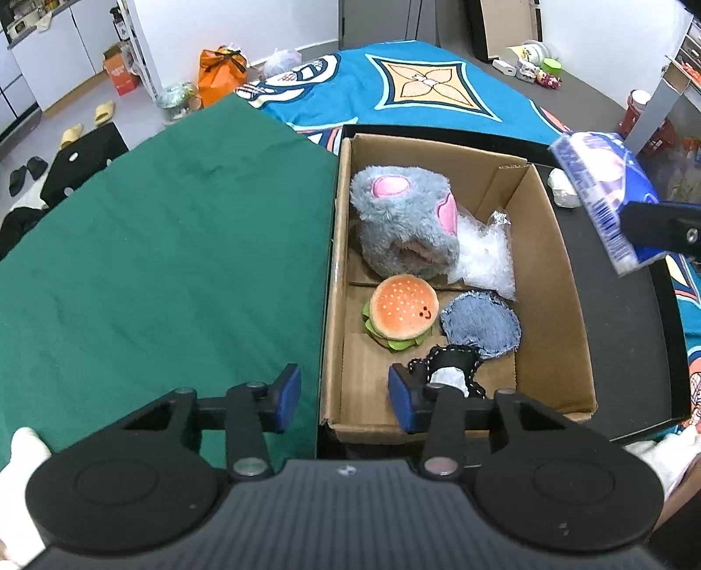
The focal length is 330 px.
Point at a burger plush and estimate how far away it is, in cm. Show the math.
Pixel: (400, 313)
Edges: (380, 344), (423, 280)
Apparent size = √((423 − 380)² + (344 − 280)²) = 77 px
Physical size ≈ 5.8 cm
Depth = focal length × physical size ÷ apparent size = 330 × 5.8 ÷ 77 = 24.9 cm
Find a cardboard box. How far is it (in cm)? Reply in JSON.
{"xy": [551, 367], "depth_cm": 18.7}
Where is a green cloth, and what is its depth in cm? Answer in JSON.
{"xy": [183, 268], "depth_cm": 30.0}
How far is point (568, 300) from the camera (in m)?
0.176
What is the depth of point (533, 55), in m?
0.537
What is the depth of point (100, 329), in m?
0.271
